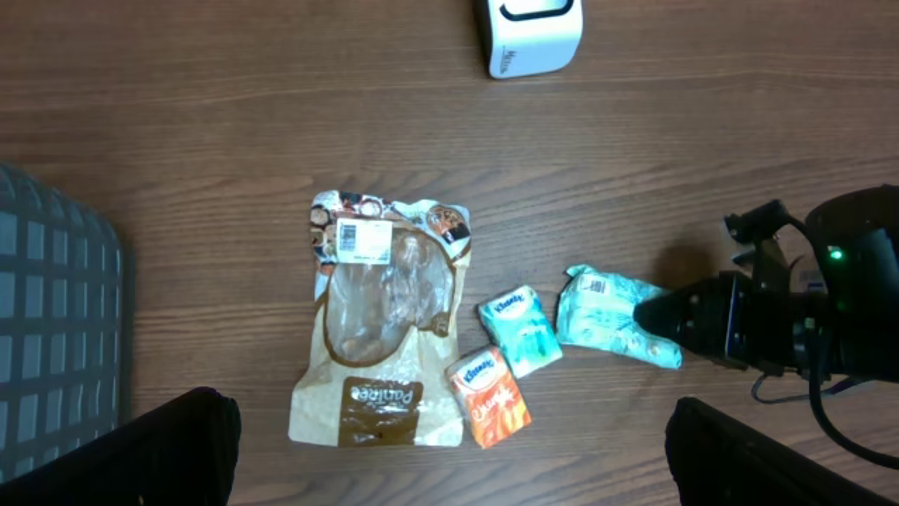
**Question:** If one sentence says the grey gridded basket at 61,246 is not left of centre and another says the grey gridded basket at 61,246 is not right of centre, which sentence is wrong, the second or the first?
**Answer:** the first

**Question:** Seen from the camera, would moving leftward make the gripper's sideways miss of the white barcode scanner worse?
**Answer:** yes

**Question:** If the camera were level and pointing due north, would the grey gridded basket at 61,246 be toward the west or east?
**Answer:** west

